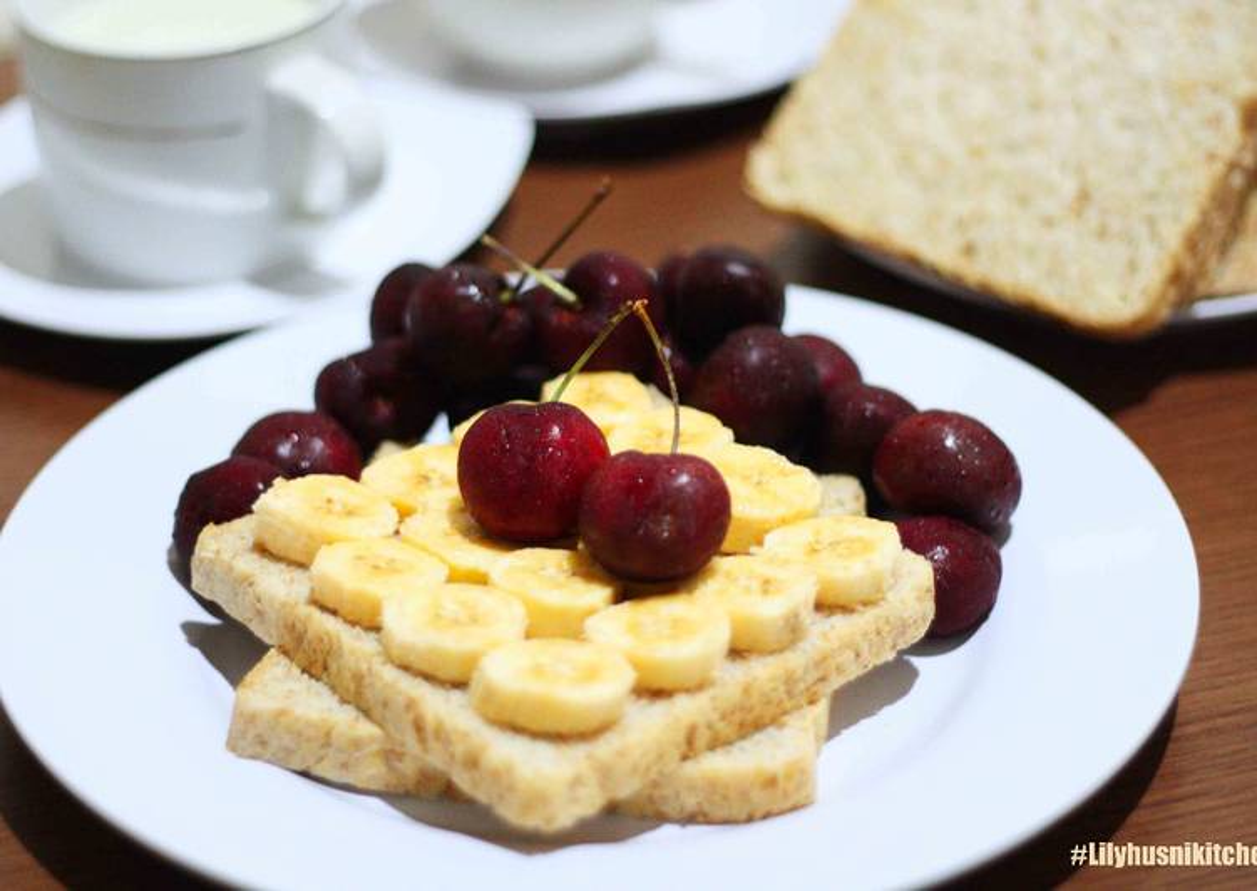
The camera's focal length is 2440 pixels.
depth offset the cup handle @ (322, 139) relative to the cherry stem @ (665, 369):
4.7 in
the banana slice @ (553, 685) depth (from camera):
16.7 in
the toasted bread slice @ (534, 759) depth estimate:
16.6 in
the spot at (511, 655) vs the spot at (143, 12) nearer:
the spot at (511, 655)
